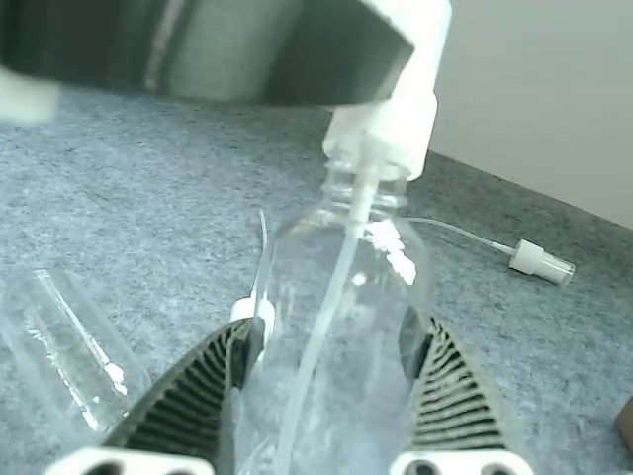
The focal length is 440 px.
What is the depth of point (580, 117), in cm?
39.6
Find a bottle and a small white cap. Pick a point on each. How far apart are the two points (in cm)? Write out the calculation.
Bottle: pixel (350, 427), depth: about 11.5 cm
Small white cap: pixel (530, 259), depth: about 32.8 cm
Offset across the image: about 14.6 cm
Depth offset = 32.8 - 11.5 = 21.3 cm
Distance = sqrt(offset across the image^2 + depth offset^2) = sqrt(14.6^2 + 21.3^2) = 25.8 cm
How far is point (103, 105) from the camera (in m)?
0.48
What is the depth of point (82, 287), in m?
0.27
